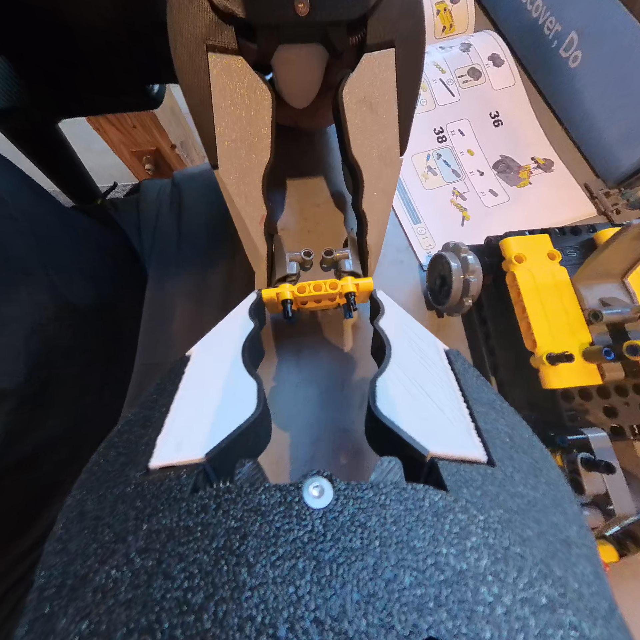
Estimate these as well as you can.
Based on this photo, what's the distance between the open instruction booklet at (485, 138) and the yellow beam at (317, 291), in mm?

175

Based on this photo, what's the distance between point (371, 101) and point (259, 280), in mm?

101

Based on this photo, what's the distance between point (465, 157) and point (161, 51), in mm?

264

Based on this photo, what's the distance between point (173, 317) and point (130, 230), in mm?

118

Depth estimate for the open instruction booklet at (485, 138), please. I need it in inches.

7.6

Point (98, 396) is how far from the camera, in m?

0.194

